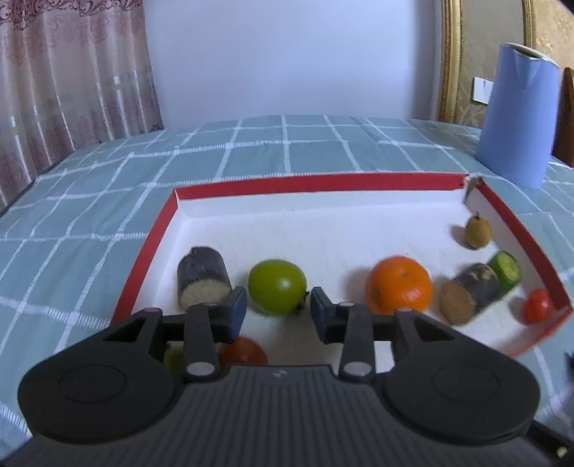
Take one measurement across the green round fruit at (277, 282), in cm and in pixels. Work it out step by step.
True size: about 3.3 cm
Endpoints: (277, 259), (277, 315)
Size in the image = 315 - 259 = 56 px
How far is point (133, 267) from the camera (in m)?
0.157
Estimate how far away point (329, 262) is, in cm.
19.7
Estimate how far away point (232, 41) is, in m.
0.848
